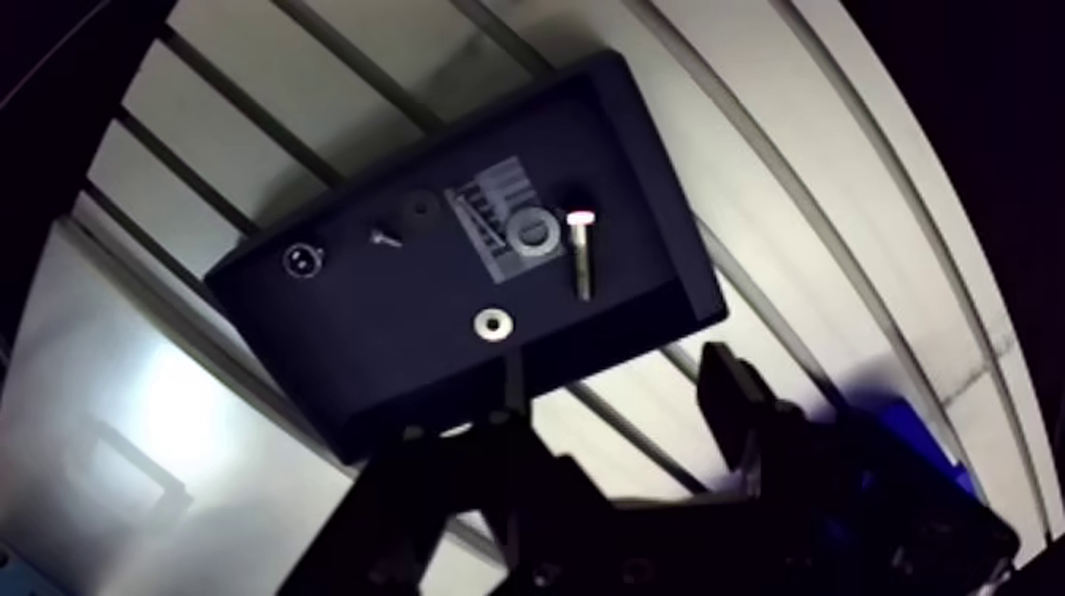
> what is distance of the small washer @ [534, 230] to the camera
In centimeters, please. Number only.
26.7
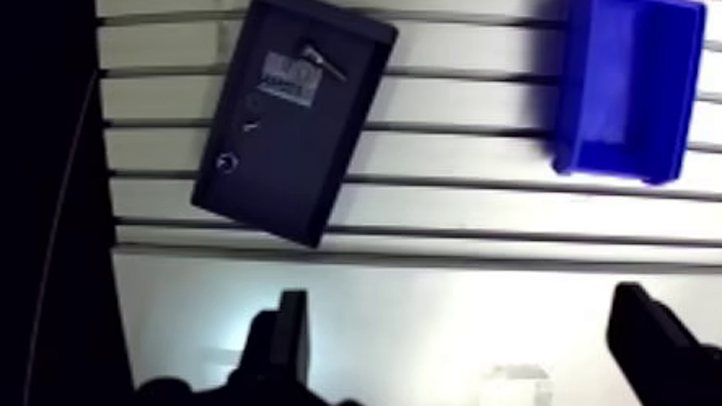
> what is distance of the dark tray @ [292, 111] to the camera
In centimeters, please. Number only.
54.8
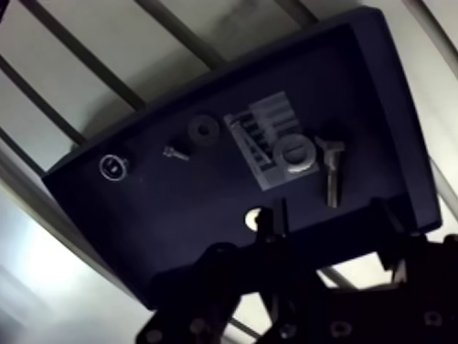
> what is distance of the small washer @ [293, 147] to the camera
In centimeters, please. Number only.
19.0
